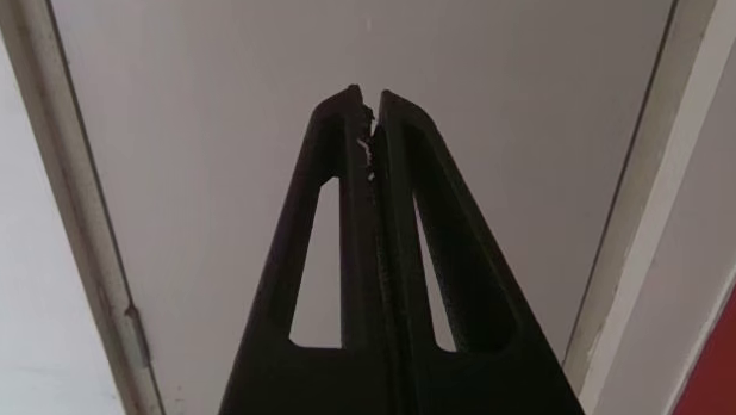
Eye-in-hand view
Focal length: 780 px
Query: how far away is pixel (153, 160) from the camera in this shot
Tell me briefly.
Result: From the lens, pixel (153, 160) is about 71.7 centimetres away.
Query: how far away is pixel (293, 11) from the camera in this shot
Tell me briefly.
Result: From the lens, pixel (293, 11) is about 61.3 centimetres away.
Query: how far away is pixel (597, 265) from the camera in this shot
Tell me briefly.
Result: From the lens, pixel (597, 265) is about 84.2 centimetres away.
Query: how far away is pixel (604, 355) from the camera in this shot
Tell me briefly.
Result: From the lens, pixel (604, 355) is about 91.7 centimetres away.
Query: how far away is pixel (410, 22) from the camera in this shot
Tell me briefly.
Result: From the lens, pixel (410, 22) is about 62.4 centimetres away.
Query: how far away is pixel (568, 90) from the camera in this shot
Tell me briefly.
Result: From the lens, pixel (568, 90) is about 68.0 centimetres away.
